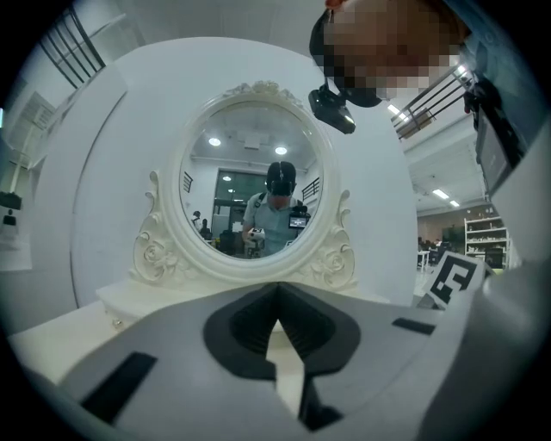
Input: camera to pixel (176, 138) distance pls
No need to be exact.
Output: 30 centimetres
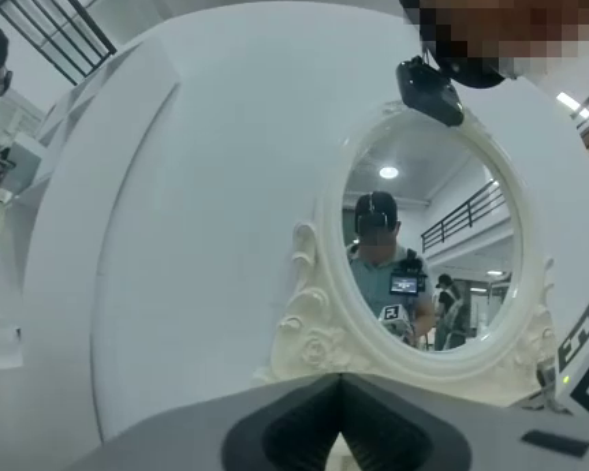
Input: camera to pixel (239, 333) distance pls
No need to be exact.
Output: 39 centimetres
